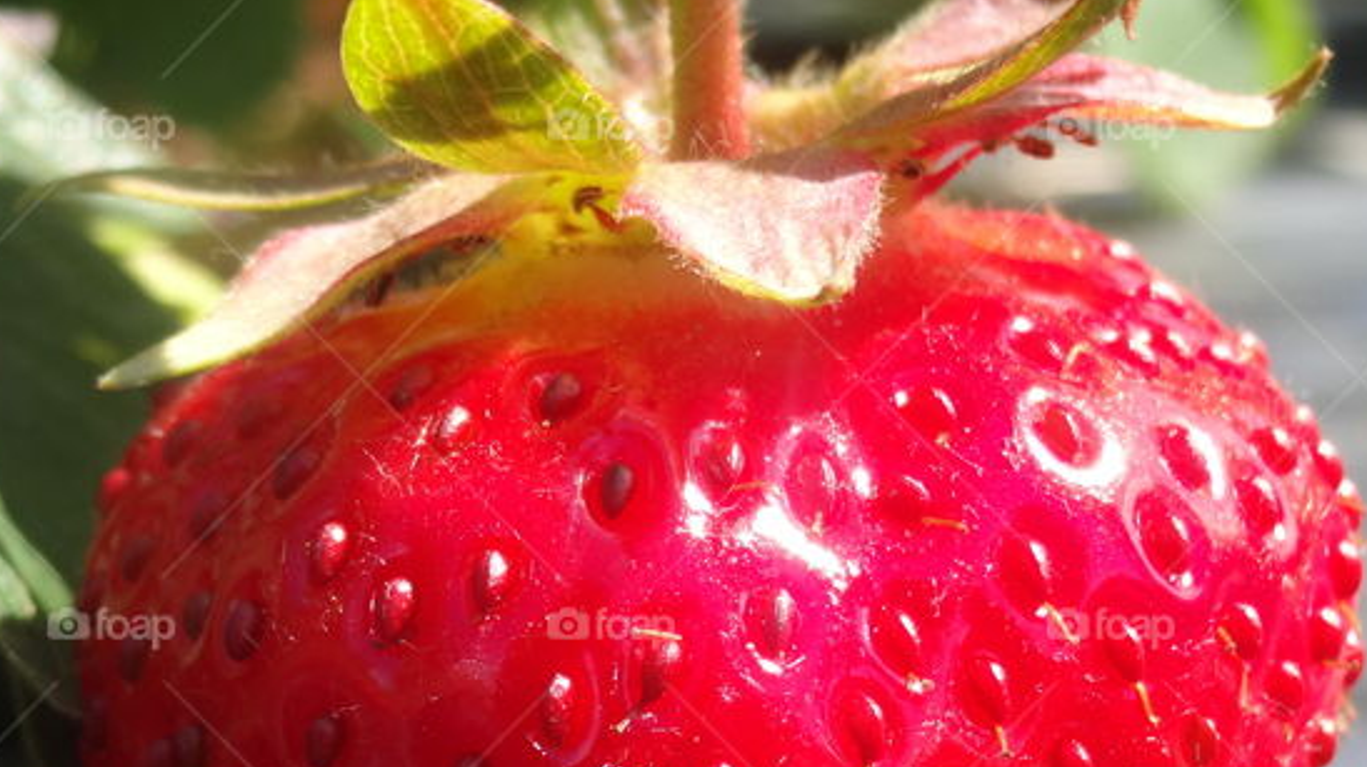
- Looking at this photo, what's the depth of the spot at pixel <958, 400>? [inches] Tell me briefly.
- Around 4.4 in.
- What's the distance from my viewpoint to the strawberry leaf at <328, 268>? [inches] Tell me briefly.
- The camera is 4.4 in from the strawberry leaf at <328, 268>.
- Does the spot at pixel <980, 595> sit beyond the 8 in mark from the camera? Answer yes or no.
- no
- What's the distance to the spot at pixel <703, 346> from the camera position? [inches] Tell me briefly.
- It's roughly 4.4 in from the lens.
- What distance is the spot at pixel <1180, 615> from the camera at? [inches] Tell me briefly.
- Maybe 4.4 in.
